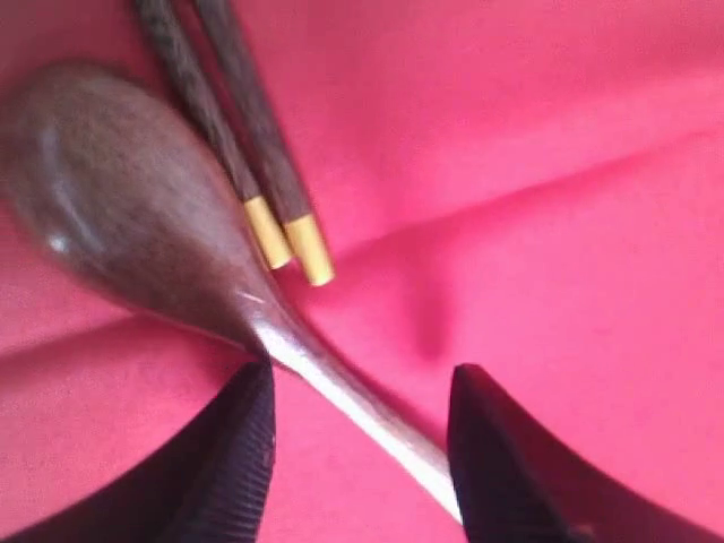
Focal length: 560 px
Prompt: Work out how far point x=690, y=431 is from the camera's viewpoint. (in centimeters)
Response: 15.8 centimeters

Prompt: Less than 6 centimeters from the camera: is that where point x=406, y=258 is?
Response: no

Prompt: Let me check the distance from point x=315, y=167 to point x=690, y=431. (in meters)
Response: 0.129 meters

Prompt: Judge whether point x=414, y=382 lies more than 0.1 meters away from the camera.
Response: yes

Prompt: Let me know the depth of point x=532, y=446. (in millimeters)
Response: 84 millimeters

